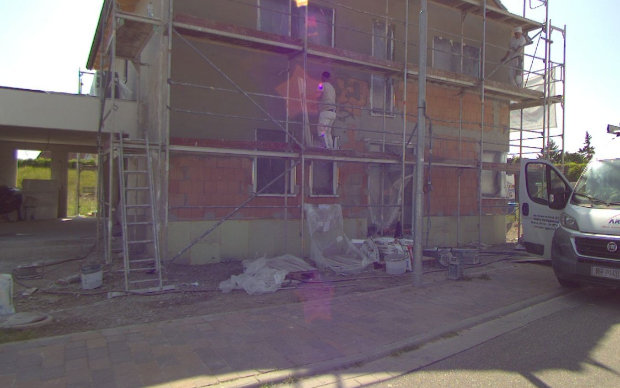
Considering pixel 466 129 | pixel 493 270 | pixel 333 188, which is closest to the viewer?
pixel 493 270

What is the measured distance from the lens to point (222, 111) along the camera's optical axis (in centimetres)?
907

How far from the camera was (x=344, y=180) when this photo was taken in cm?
1061

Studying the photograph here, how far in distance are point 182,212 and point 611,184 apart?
7.73 metres

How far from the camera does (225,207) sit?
30.1 ft

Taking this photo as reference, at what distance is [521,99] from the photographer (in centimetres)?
1315

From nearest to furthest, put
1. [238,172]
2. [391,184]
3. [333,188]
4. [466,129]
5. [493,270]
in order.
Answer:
[493,270]
[238,172]
[333,188]
[391,184]
[466,129]

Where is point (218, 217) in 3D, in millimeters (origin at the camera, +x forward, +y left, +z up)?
(7991, 1599, -389)

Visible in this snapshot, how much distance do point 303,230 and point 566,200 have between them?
530 centimetres

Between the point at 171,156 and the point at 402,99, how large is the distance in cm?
508

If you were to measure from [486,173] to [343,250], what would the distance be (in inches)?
247

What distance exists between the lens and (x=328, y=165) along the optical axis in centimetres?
1051

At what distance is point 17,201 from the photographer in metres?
14.8

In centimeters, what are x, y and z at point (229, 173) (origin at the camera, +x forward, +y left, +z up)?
(921, 162, 41)

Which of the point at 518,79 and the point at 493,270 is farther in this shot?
the point at 518,79

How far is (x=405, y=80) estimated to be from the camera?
1143 cm

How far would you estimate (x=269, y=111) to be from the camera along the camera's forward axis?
9.55 m

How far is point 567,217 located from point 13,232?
10.8 m

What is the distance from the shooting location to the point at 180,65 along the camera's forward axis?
8.66 m

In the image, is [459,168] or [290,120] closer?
[290,120]

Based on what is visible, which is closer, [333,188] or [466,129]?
[333,188]

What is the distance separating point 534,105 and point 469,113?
2619 mm

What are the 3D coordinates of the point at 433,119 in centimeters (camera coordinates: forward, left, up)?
(1197, -334, 192)
